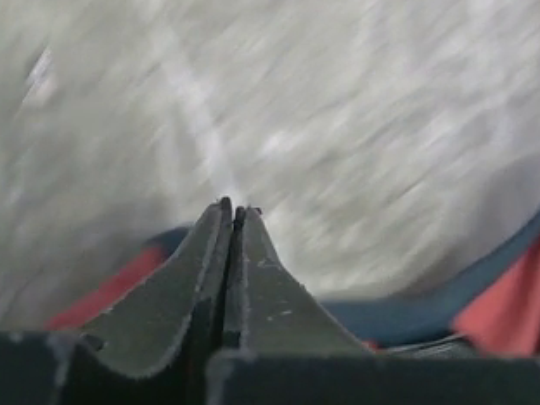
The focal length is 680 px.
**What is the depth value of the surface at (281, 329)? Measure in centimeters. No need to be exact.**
It's roughly 8 cm from the lens.

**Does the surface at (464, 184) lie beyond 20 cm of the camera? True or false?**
True.

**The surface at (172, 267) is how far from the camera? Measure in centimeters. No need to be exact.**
11 cm.

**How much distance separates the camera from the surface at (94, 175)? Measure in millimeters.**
Its depth is about 190 mm.

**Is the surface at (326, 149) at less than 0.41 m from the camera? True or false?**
True.

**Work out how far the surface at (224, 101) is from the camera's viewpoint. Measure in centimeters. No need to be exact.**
22 cm from the camera.

